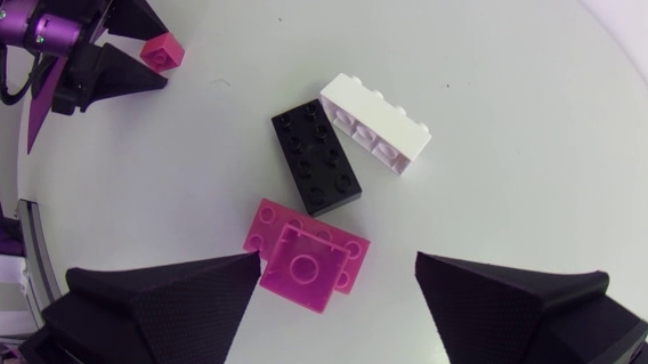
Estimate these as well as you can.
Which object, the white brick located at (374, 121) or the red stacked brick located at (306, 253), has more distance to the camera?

the white brick

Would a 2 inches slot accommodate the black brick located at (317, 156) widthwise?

yes

